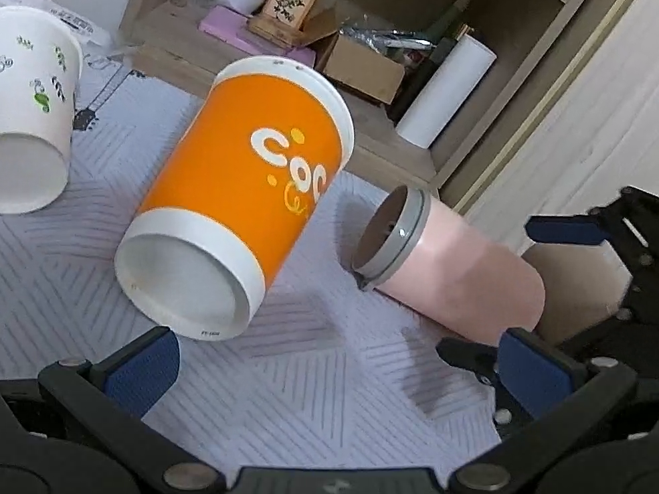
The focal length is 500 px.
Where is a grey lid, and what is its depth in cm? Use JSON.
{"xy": [399, 220], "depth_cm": 26.2}
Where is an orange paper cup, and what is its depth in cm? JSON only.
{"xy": [213, 232], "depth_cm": 17.2}
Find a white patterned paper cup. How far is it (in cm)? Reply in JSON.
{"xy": [17, 59], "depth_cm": 17.6}
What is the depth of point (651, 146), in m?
0.576
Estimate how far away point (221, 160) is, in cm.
19.8
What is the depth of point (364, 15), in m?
0.816
